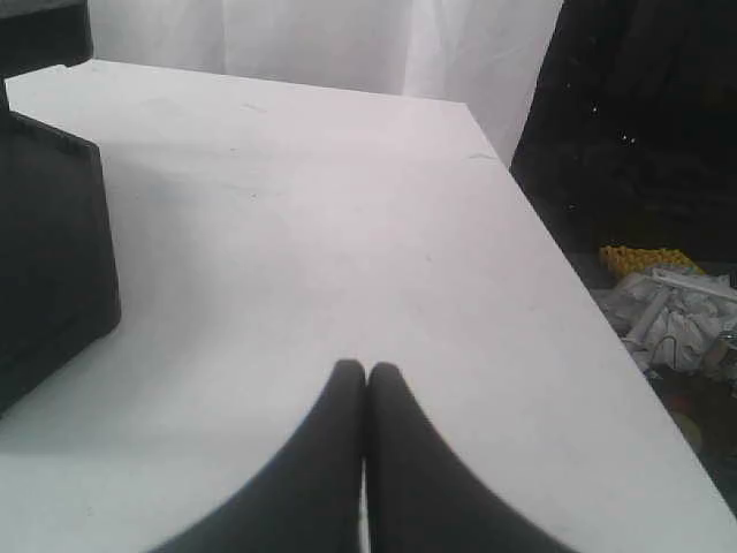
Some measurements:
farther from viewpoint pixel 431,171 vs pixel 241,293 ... Pixel 431,171.
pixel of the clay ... Not visible.
